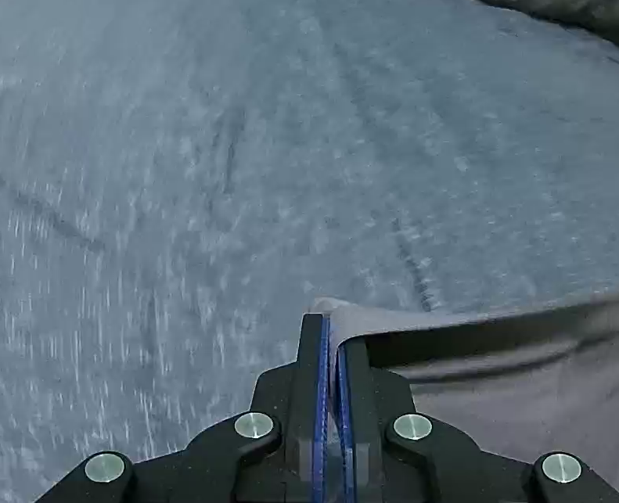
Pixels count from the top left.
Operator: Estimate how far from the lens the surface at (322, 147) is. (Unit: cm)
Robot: ~42.8 centimeters
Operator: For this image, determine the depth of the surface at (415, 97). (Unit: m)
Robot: ~0.545 meters
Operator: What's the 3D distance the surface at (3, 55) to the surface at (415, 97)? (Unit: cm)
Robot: ~46.9 centimeters
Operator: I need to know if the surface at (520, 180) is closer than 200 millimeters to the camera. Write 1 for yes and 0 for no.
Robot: 0
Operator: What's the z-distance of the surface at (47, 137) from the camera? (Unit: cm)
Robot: ~33.9 centimeters
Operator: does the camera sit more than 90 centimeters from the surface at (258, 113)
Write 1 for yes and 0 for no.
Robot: 0
